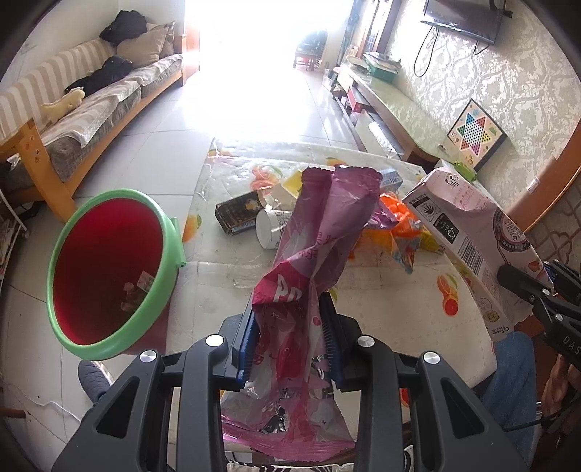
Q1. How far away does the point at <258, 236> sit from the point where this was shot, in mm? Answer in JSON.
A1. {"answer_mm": 303}

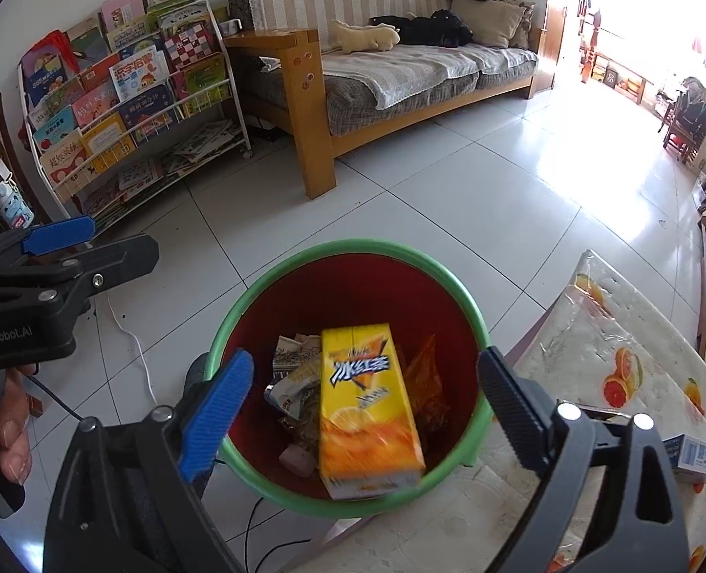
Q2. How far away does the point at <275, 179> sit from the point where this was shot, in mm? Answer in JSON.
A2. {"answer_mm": 1126}

